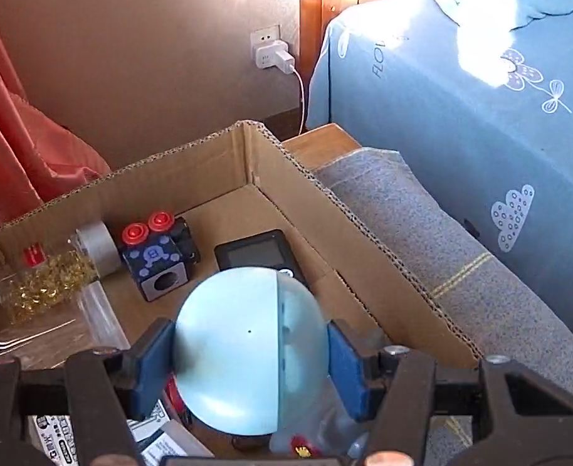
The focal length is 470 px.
the pale blue ball at (244, 355) distance from the surface at (127, 6) = 96 centimeters.
closer one (the blue sheet at (570, 148), the pale blue ball at (244, 355)) = The pale blue ball.
the open cardboard box at (320, 198) → the blue sheet at (570, 148) length = 56 centimeters.
camera depth of the surface at (127, 6) = 87 centimeters.
distance camera to the surface at (206, 252) = 35 centimeters.
